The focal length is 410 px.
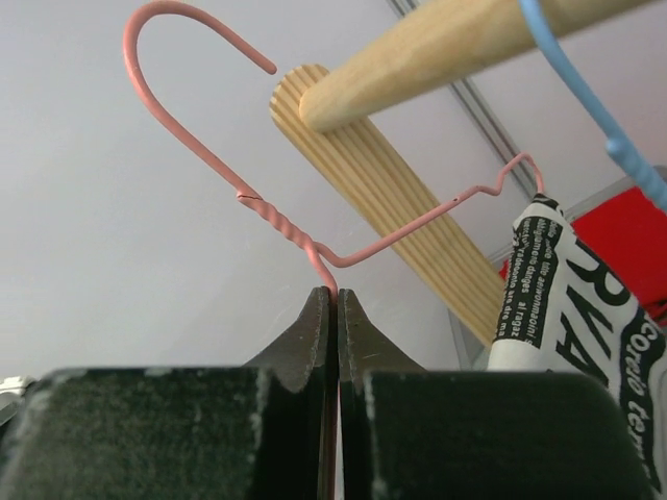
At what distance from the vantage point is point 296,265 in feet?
2.23

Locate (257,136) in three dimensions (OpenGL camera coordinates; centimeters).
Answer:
(-11.7, 17.1, -63.8)

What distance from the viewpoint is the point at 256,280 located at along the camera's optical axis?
2.159 feet

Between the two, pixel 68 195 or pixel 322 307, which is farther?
pixel 68 195

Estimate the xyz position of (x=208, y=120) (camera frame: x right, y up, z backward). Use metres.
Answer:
(-0.185, 0.189, -0.611)

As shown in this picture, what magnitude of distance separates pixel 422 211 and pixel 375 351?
20.7cm

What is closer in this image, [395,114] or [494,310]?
[494,310]

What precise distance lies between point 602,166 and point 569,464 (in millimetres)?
848

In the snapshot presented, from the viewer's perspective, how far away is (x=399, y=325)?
0.77 m

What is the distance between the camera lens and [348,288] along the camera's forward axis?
72.0cm

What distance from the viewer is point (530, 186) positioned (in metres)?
0.85

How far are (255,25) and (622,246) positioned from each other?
0.66 m

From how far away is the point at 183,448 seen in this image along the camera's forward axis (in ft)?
0.10

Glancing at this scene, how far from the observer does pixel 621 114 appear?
623 millimetres

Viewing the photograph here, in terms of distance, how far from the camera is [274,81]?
0.64 metres

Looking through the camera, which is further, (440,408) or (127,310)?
(127,310)

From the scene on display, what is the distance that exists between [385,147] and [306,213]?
1.379 feet

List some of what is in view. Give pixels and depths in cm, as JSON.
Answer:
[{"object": "rail", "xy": [469, 42], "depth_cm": 11.2}, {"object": "wooden post", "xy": [387, 188], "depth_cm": 26.9}]
